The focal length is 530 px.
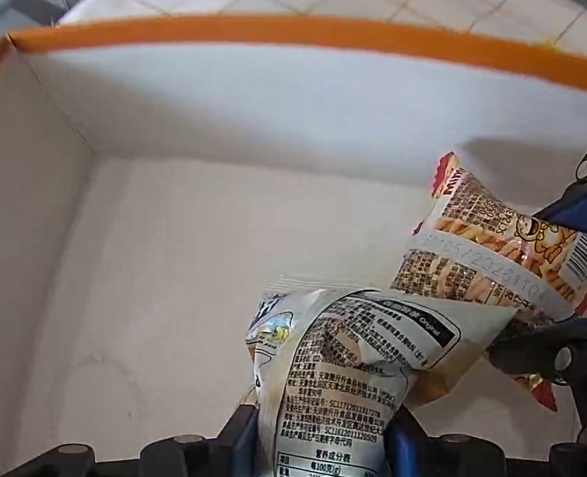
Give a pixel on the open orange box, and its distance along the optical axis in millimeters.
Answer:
(297,32), 183 millimeters

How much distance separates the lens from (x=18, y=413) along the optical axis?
226mm

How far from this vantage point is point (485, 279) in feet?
0.532

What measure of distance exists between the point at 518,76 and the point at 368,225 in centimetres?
9.9

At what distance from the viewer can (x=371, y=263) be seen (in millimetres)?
233

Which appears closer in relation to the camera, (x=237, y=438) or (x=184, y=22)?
(x=237, y=438)

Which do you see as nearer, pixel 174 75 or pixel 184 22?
pixel 184 22

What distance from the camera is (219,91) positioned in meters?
0.221

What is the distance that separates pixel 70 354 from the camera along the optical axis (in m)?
0.235

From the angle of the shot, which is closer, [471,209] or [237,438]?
[237,438]

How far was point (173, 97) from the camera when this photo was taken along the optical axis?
230mm

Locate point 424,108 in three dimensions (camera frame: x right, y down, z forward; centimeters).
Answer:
(5.2, -5.3, 20.4)

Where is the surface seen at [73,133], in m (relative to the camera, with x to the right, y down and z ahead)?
(-0.118, -0.058, 0.262)

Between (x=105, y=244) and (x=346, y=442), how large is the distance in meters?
0.183

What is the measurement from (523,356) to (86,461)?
12.9 centimetres

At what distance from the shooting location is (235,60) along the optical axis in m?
0.201

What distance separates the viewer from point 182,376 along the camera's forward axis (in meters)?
0.224

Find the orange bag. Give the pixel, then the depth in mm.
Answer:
[493, 251], 166 mm

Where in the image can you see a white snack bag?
(352,378)

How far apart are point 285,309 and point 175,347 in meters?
0.103
